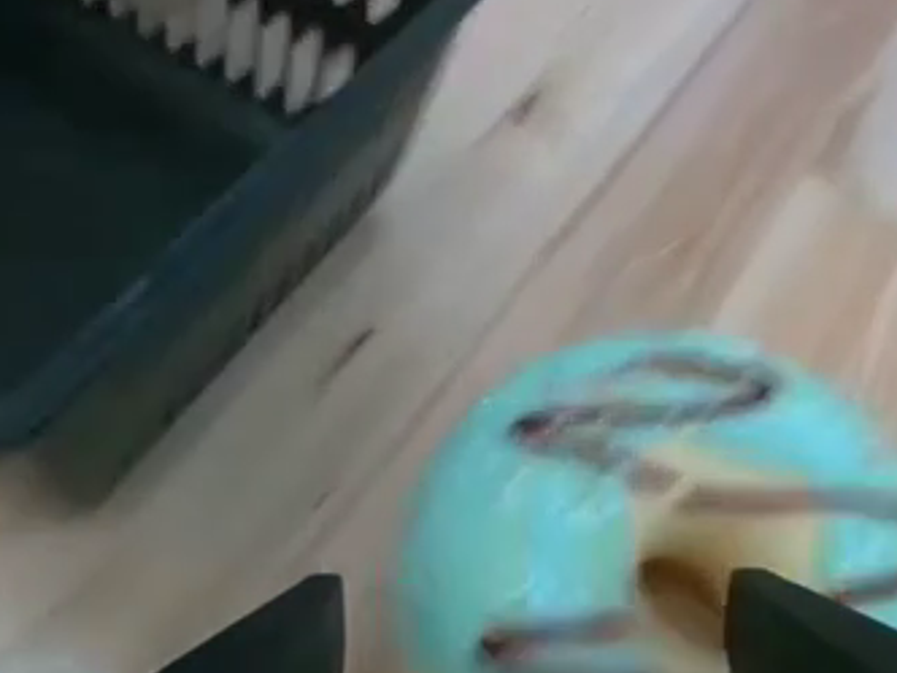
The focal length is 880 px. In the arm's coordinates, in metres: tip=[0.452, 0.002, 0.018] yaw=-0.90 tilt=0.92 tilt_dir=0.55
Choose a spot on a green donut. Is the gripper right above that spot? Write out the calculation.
Green donut: at (693, 606)
Going straight down, the gripper lands at: (548, 603)
Gap right in the picture ≈ 0.020 m
Gap up in the picture ≈ 0.001 m
Picture right, in the arm's axes = (cos(yaw), sin(yaw)) = (cos(-0.90), sin(-0.90)) = (0.622, -0.783)
Picture up, in the arm's axes = (-sin(yaw), cos(yaw)) = (0.783, 0.622)
Move = gap right · picture right + gap up · picture up = 0.020 · (0.622, -0.783) + 0.001 · (0.783, 0.622) = (0.013, -0.015) m
Goal = tip + move = (0.452, 0.002) + (0.013, -0.015) = (0.465, -0.013) m
Distance to move = √(0.013² + (-0.015)²) = 0.01985 m
Lined up (within 0.02 m)? 0.01985 < 0.02, so yes
